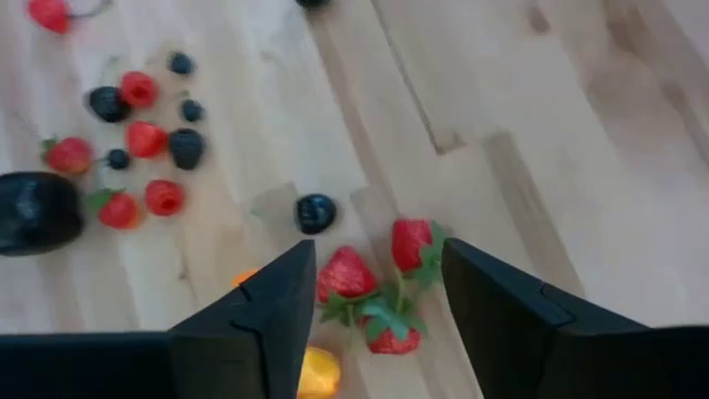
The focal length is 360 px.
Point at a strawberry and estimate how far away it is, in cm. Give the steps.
Position in the image: (68, 155)
Edge pixels: (67, 137), (67, 173)
Size in the image = 173 - 137 = 36 px
Actual size ≈ 2.5 cm
Distance = focal length * actual size / size in the image = 360 * 2.5 / 36 = 25.0 cm
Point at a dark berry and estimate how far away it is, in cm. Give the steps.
Position in the image: (316, 208)
Edge pixels: (295, 214), (336, 214)
Size in the image = 336 - 295 = 41 px
Actual size ≈ 2.3 cm
Distance = focal length * actual size / size in the image = 360 * 2.3 / 41 = 20.2 cm
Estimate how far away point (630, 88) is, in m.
0.197
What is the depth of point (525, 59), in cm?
20.9
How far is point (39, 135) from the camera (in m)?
0.271
